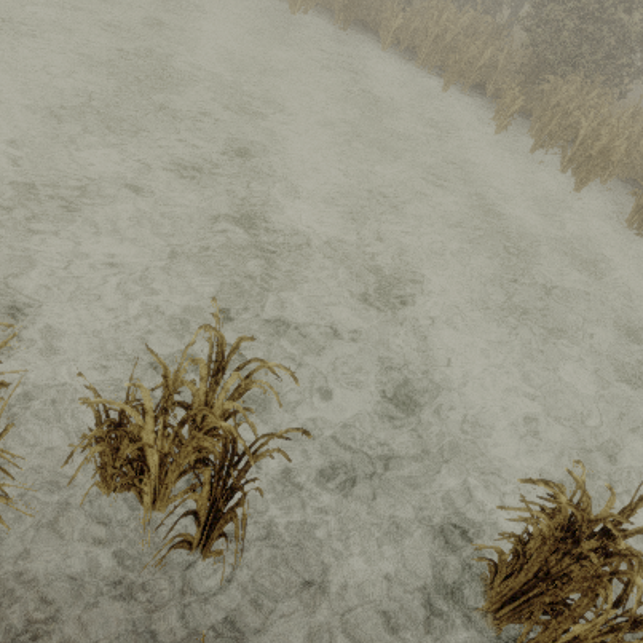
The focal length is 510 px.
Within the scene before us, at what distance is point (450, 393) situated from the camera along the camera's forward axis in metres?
6.09

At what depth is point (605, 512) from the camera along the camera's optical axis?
3.37 metres

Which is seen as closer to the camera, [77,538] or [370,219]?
[77,538]

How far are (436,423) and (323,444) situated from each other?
143 centimetres

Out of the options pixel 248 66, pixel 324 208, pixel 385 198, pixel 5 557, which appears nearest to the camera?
pixel 5 557

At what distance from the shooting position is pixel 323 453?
494 centimetres

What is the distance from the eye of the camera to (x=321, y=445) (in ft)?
16.4

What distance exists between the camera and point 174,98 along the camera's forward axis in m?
9.24

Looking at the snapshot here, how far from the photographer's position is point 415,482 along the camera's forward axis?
198 inches

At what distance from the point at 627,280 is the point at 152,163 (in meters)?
8.95

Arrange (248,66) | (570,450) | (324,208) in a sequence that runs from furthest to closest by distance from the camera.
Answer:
1. (248,66)
2. (324,208)
3. (570,450)

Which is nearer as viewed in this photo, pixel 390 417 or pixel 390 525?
pixel 390 525

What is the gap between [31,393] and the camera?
4457mm

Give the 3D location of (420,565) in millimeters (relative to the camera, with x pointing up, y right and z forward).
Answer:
(-2119, 866, 4458)

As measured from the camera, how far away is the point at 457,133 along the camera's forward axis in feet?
41.8

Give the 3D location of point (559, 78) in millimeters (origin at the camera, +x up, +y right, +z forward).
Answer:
(7018, 6880, 14440)

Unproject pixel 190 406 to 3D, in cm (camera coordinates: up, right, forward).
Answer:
(-62, -96, 379)

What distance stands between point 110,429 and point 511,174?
11203mm

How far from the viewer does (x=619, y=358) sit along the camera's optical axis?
7.80m

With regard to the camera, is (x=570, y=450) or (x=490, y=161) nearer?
(x=570, y=450)

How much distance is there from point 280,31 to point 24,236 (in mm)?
10990

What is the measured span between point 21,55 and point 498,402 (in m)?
9.26

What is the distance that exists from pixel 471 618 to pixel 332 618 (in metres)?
1.24
